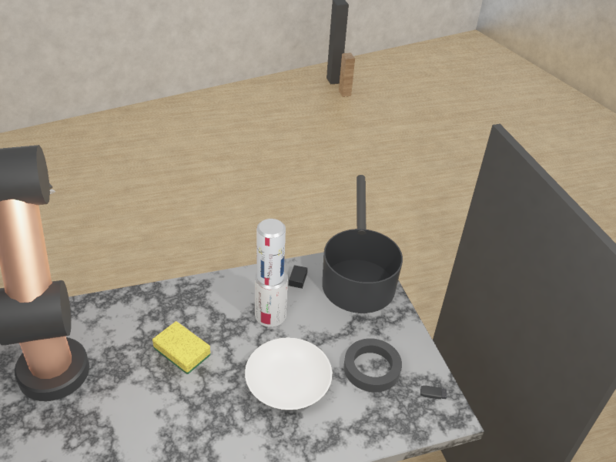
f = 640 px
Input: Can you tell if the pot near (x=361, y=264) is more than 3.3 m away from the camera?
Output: no
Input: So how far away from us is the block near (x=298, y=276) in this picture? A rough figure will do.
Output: ~1.4 m
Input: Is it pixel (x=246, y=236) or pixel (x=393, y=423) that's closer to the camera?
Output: pixel (x=393, y=423)
